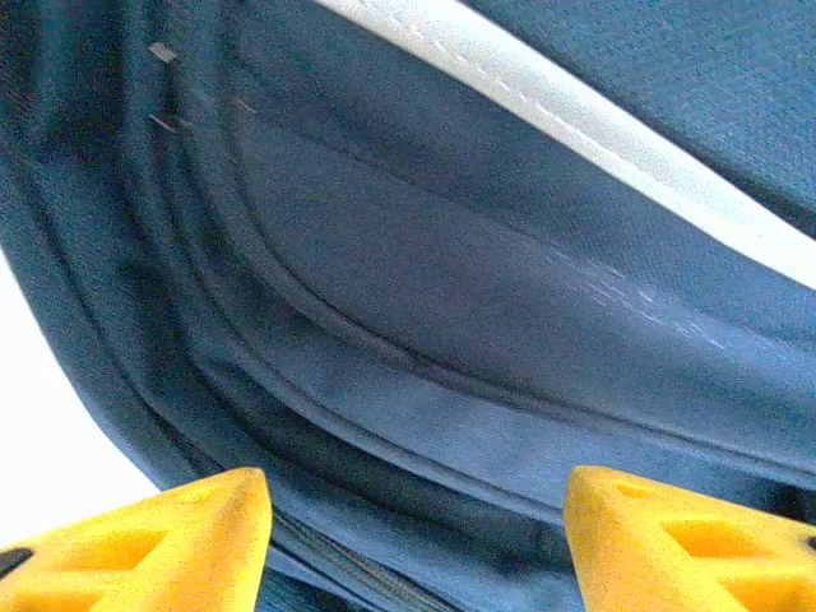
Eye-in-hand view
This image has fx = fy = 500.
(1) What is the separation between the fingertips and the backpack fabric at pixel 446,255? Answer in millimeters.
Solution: 50
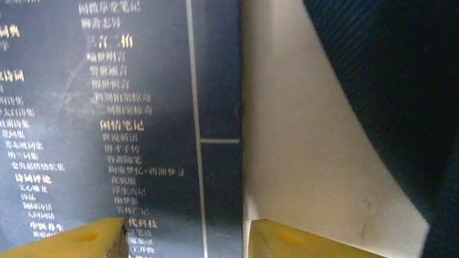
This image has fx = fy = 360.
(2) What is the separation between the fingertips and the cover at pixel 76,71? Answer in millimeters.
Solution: 51
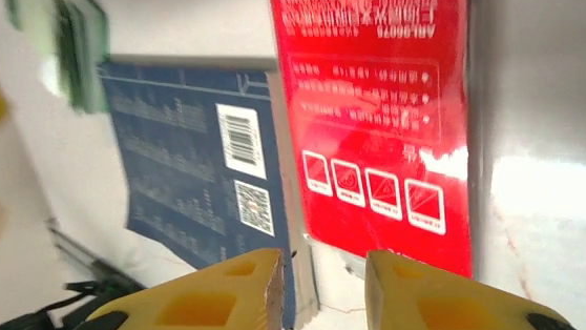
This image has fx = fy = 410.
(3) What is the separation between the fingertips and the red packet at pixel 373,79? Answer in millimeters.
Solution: 60
